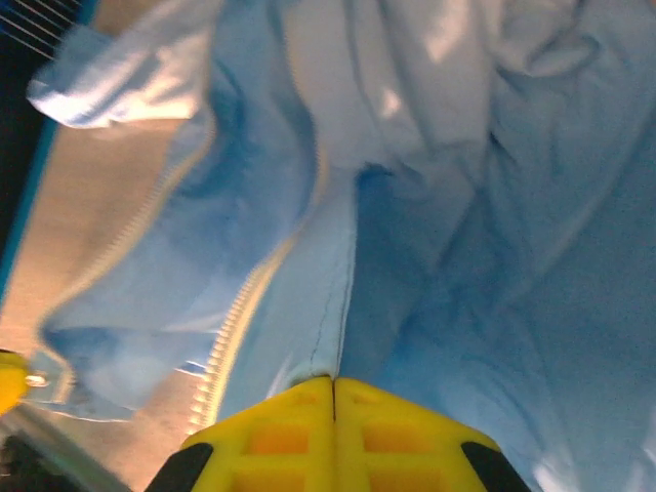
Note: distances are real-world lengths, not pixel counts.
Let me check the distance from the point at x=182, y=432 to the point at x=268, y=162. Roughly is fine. 25 cm
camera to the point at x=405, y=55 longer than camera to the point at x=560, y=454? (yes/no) yes
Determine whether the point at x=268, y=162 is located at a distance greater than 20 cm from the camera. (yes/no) yes
